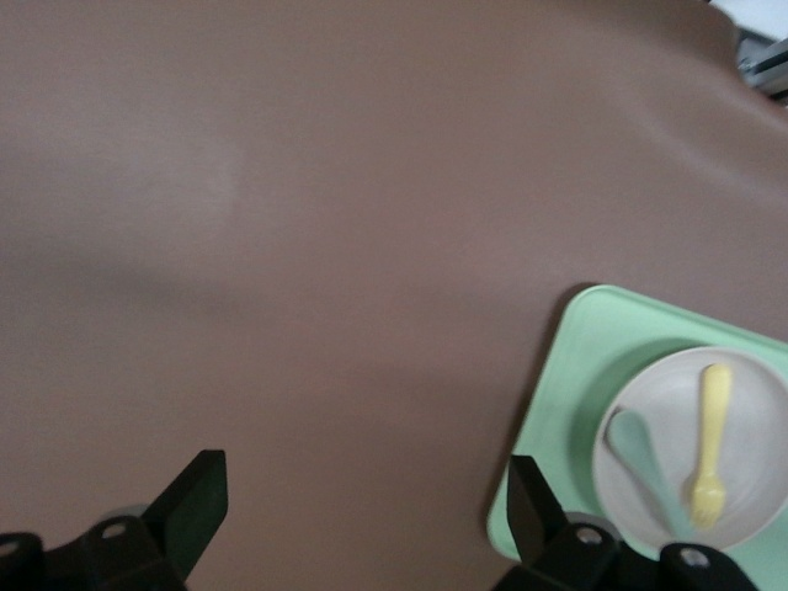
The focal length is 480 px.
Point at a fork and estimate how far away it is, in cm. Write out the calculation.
Position in the image: (707, 501)
Opposite edges: (706, 529), (715, 364)
Apparent span = sqrt((715 - 706)^2 + (529 - 364)^2) = 165 px
Actual span ≈ 14.9 cm
Distance = focal length * actual span / apparent span = 480 * 14.9 / 165 = 43.3 cm
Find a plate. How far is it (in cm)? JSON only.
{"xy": [663, 393], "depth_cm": 42.6}
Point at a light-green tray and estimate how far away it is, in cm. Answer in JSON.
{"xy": [617, 331], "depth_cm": 42.3}
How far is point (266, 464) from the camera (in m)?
0.418
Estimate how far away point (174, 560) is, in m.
0.117
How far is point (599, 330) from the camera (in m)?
0.421
